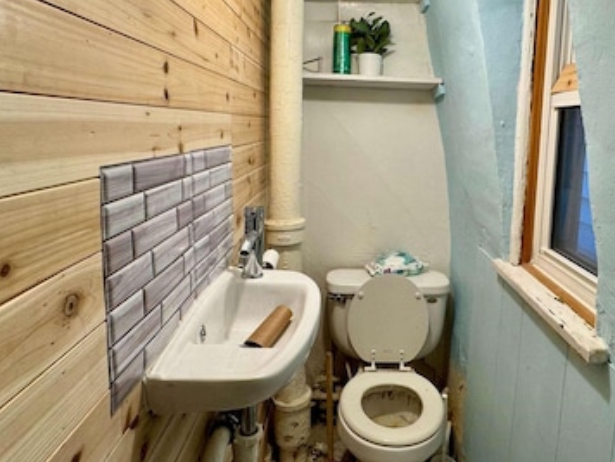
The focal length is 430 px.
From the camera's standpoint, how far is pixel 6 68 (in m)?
0.48

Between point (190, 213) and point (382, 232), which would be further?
point (382, 232)

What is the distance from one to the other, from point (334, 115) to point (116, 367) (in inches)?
60.1

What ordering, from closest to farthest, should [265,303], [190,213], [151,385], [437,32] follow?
[151,385], [190,213], [265,303], [437,32]

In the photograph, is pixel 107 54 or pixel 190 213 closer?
pixel 107 54

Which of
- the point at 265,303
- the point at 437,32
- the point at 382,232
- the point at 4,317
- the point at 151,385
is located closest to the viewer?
the point at 4,317

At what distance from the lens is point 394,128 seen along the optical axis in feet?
6.54

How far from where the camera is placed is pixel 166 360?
89 cm

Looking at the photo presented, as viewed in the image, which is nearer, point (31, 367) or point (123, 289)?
point (31, 367)

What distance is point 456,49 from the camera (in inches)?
59.3

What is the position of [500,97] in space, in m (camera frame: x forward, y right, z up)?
(1.32, 0.66, 0.45)

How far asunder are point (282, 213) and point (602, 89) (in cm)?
125

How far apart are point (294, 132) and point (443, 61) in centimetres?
72

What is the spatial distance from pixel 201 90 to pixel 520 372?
47.0 inches

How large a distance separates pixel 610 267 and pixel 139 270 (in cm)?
91

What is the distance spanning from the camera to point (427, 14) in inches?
71.9

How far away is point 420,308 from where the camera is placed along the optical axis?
1.88 meters

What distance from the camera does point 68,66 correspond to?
1.87 feet

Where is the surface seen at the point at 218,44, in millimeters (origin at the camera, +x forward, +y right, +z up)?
(1120, -223, 497)

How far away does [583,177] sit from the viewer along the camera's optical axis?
45.1 inches

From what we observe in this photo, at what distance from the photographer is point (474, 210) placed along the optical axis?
1.68 m

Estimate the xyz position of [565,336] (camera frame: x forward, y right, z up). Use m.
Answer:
(0.96, 0.61, -0.25)

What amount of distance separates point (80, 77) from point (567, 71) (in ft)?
4.16
